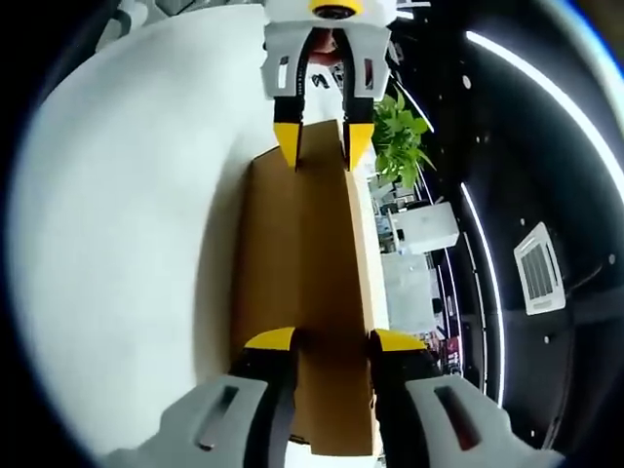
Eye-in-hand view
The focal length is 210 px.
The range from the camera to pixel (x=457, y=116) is 277.5 cm.
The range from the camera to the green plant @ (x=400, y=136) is 60.8 cm.
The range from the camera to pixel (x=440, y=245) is 462.9 cm.
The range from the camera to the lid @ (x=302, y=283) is 13.2 cm.
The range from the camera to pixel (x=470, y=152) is 285.3 cm.
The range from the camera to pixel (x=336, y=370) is 10.0 cm.
